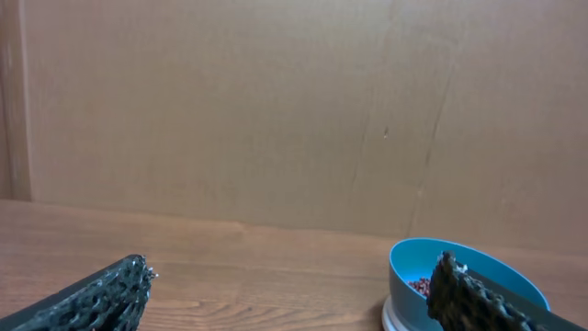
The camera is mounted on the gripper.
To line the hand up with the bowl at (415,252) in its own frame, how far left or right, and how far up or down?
right: 17.4 cm, then down: 22.7 cm
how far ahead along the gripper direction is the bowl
about 25.9 cm
